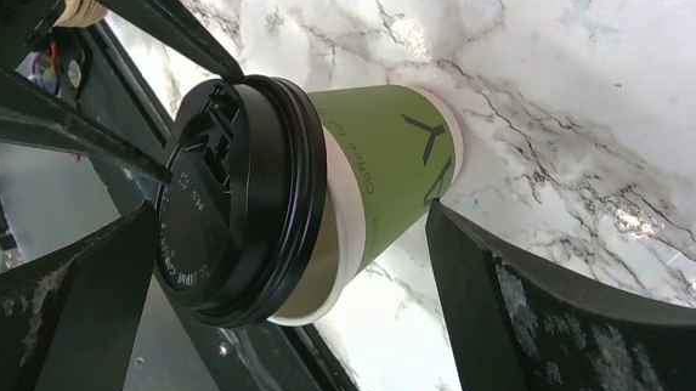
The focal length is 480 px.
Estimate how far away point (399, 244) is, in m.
0.271
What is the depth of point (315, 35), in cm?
28.9
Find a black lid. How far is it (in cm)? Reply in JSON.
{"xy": [241, 204], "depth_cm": 13.6}
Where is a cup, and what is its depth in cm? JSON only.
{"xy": [295, 186], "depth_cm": 13.8}
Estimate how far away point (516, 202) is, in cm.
22.1
